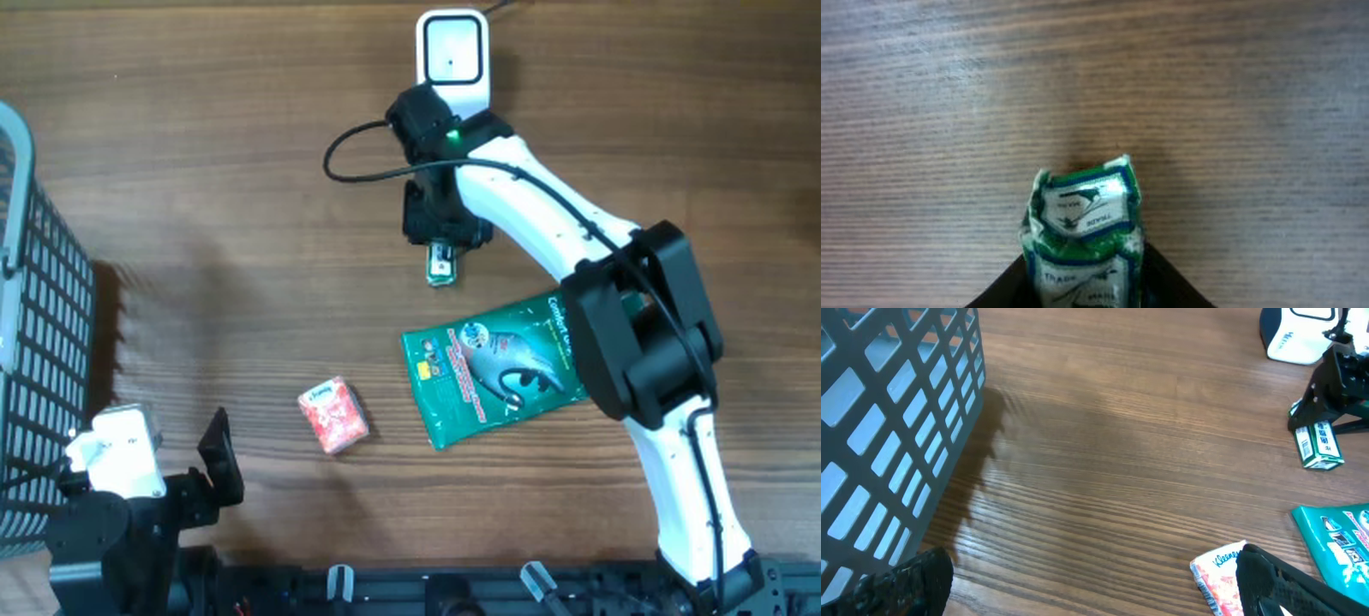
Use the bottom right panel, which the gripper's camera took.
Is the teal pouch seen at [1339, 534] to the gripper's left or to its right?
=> Right.
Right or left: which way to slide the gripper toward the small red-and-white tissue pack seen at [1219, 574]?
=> Right.
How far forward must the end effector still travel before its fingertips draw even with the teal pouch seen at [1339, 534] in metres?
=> 0.146 meters.
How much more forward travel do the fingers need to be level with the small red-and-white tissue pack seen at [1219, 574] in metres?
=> 0.098 meters.
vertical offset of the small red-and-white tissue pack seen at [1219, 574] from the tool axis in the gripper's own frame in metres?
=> 0.115 meters down.
